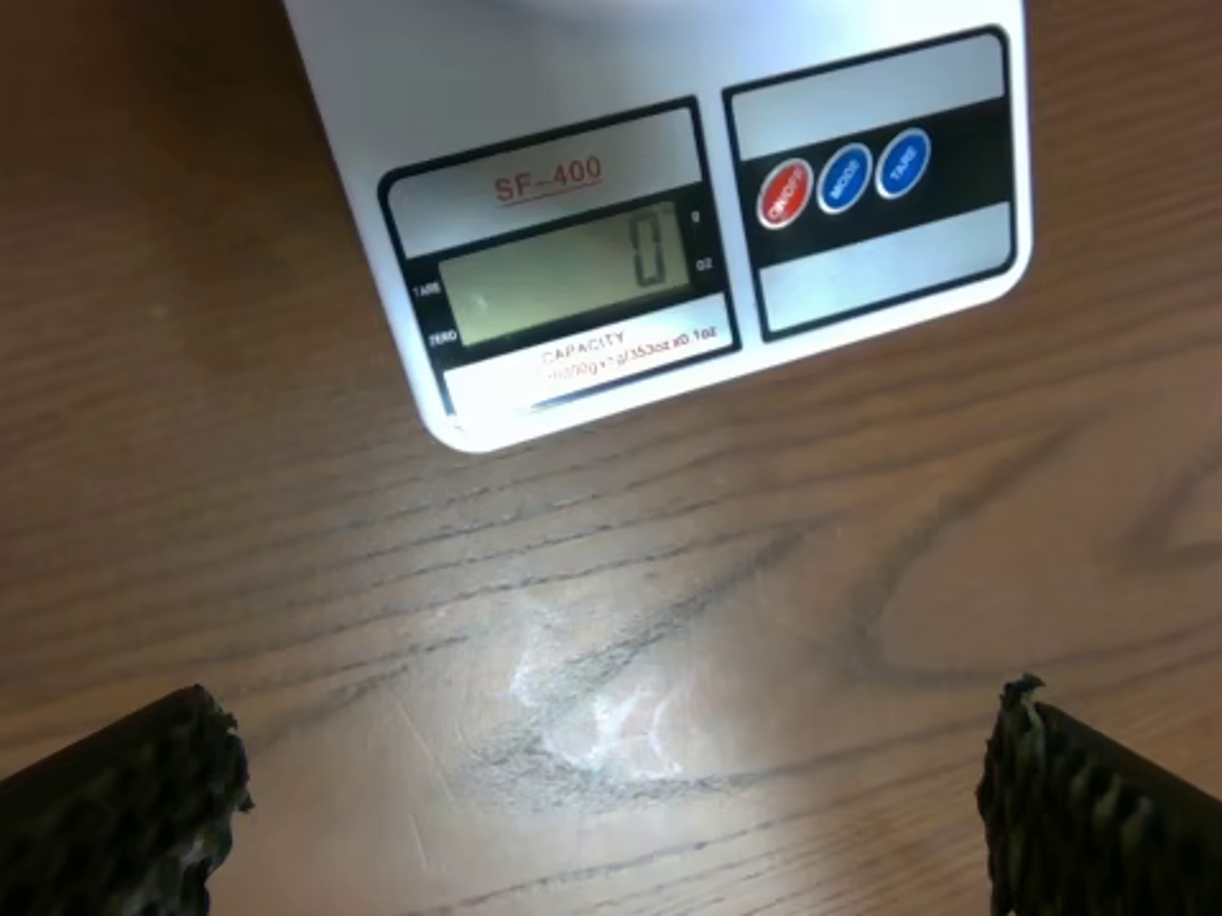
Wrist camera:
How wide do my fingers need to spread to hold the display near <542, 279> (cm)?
The display near <542, 279> has a width of 1.7 centimetres.
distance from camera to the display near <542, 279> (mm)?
Seen from the camera, the display near <542, 279> lies at a depth of 175 millimetres.
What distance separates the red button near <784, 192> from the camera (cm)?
The z-distance from the camera to the red button near <784, 192> is 18.1 centimetres.
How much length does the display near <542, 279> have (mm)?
Based on the photo, the length of the display near <542, 279> is estimated at 51 millimetres.
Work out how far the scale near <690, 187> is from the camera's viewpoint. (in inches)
The scale near <690, 187> has a depth from the camera of 6.9 inches.
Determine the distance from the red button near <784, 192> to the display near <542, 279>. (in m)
A string stretched from the red button near <784, 192> to the display near <542, 279> would measure 0.057 metres.
